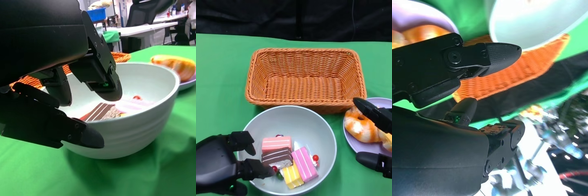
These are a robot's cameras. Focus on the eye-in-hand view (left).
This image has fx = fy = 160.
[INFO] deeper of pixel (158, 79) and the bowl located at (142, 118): Pixel (158, 79).
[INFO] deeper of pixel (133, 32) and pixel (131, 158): Pixel (133, 32).
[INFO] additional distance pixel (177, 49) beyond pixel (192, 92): 34.5 cm.
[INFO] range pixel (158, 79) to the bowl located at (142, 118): 13.4 cm.
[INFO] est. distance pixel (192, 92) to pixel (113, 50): 85.5 cm.
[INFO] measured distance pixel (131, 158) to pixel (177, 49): 63.8 cm.
